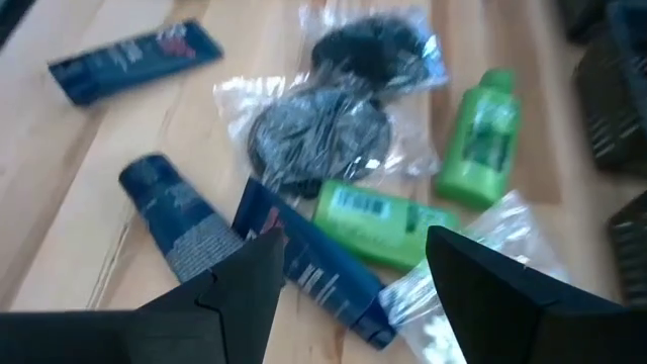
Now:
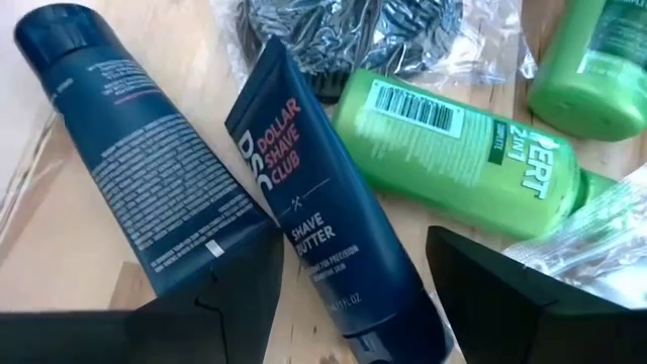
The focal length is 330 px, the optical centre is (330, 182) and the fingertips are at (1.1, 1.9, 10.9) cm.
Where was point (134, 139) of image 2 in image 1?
[191, 232]
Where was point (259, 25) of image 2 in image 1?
[263, 154]
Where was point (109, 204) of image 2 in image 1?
[177, 275]
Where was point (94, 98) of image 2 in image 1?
[168, 210]
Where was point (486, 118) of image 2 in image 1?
[404, 205]
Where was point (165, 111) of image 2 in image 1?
[208, 213]
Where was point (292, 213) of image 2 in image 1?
[293, 272]
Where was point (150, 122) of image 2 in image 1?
[200, 221]
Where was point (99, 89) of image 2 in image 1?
[172, 204]
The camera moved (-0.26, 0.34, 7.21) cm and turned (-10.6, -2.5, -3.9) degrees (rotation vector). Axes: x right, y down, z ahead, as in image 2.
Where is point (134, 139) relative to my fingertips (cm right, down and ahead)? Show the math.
In image 1: (191, 232)
Lens distortion: small
Corrected for the turn = (191, 232) rotated by (10.6, 2.5, 3.9) degrees = (208, 161)
Parallax in x = 208 - 134 = 74 px
Pixels from centre = 208 - 330 = -122 px
Depth = (focal length * move right - pixels from centre * move ahead) / parallax = (330 * (-0.26) - (-122) * 7.21) / 74 = (-85.8 - (-879.62)) / 74 = 793.82 / 74 = 10.7 cm
Right of the camera = (x - centre x) * depth / focal length = (134 - 330) * 10.7 / 330 = -6.4 cm
Down from the camera = (y - centre y) * depth / focal length = (139 - 182) * 10.7 / 330 = -1.4 cm
Offset = (right, down, depth) - fingertips = (-6.4, -1.4, 10.7) - (1.1, 1.9, 10.9) = (-7.5, -3.3, -0.2) cm
Is that point where the fingertips would close? no
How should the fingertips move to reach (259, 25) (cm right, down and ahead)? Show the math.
In image 1: (263, 154)
Lens distortion: small
Corrected for the turn = (263, 154) rotated by (10.6, 2.5, 3.9) degrees = (280, 87)
Parallax in y = 87 - 25 = 62 px
Pixels from centre = 87 - 182 = -95 px
Depth = (focal length * move down - pixels from centre * move ahead) / parallax = (330 * 0.34 - (-95) * 7.21) / 62 = (112.2 - (-684.95)) / 62 = 797.15 / 62 = 12.9 cm
Right of the camera = (x - centre x) * depth / focal length = (259 - 330) * 12.9 / 330 = -2.8 cm
Down from the camera = (y - centre y) * depth / focal length = (25 - 182) * 12.9 / 330 = -6.1 cm
Offset = (right, down, depth) - fingertips = (-2.8, -6.1, 12.9) - (1.1, 1.9, 10.9) = (-3.9, -8.0, 2.0) cm
Is that point where the fingertips would close? no
